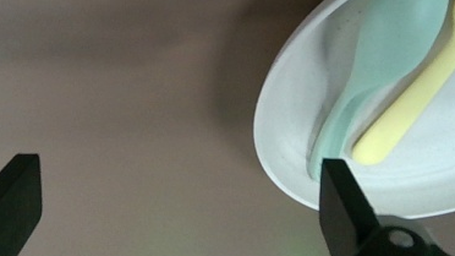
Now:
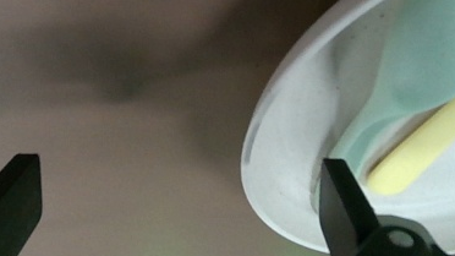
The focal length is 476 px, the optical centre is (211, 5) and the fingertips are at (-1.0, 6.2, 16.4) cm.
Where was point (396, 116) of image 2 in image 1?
[371, 91]
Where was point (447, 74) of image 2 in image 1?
[404, 55]
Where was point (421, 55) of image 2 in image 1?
[385, 40]
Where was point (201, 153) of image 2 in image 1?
[215, 119]
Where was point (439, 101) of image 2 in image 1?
[400, 77]
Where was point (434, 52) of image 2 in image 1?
[394, 37]
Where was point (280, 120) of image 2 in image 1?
[283, 96]
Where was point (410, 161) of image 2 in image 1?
[385, 136]
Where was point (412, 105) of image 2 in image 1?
[381, 82]
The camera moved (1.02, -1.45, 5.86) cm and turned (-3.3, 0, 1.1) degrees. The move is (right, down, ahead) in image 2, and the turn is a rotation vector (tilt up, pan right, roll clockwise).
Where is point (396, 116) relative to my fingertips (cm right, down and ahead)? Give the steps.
In image 1: (371, 91)
Lens distortion: small
Corrected for the turn = (371, 91) rotated by (3.3, 0, -1.1) degrees = (371, 60)
Disparity in y = 60 - 116 = -56 px
Pixels from centre = 60 - 5 = 55 px
Depth = (focal length * move down - pixels from centre * move ahead) / disparity = (476 * (-1.45) - 55 * 5.86) / (-56) = (-690.2 - 322.3) / (-56) = -1012.5 / (-56) = 18.1 cm
Right of the camera = (x - centre x) * depth / focal length = (396 - 211) * 18.1 / 476 = 7.0 cm
Down from the camera = (y - centre y) * depth / focal length = (116 - 5) * 18.1 / 476 = 4.2 cm
From the fingertips = (right, down, depth) - fingertips = (7.0, 4.2, 18.1) - (-1.0, 6.2, 16.4) = (8.0, -2.0, 1.7) cm
Would the fingertips close on that exact spot? no
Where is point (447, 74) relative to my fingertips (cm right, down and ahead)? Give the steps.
In image 1: (404, 55)
Lens distortion: small
Corrected for the turn = (404, 55) rotated by (3.3, 0, -1.1) degrees = (404, 24)
Disparity in y = 24 - 74 = -50 px
Pixels from centre = 24 - 5 = 19 px
Depth = (focal length * move down - pixels from centre * move ahead) / disparity = (476 * (-1.45) - 19 * 5.86) / (-50) = (-690.2 - 111.34) / (-50) = -801.54 / (-50) = 16.0 cm
Right of the camera = (x - centre x) * depth / focal length = (447 - 211) * 16.0 / 476 = 7.9 cm
Down from the camera = (y - centre y) * depth / focal length = (74 - 5) * 16.0 / 476 = 2.3 cm
From the fingertips = (right, down, depth) - fingertips = (7.9, 2.3, 16.0) - (-1.0, 6.2, 16.4) = (8.9, -3.9, -0.4) cm
Would the fingertips close on that exact spot? no
